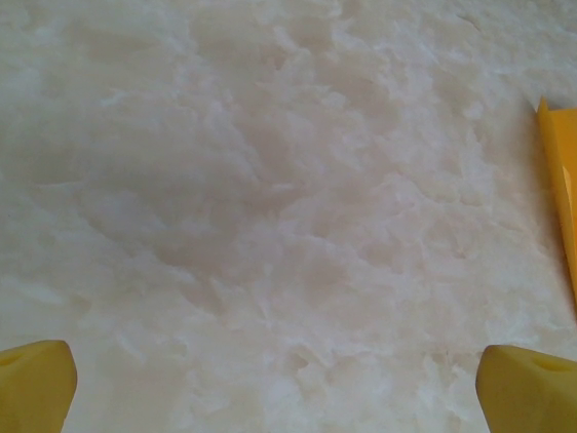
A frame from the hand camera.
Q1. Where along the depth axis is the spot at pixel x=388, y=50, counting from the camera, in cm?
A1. 34.0 cm

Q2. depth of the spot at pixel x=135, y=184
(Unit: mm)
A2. 231 mm

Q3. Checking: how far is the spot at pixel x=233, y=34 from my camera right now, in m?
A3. 0.290 m

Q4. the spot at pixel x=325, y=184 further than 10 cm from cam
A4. yes

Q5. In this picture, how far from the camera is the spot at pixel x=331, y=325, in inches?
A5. 9.6 in

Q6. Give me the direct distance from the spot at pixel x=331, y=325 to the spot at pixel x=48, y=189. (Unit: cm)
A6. 17.8 cm

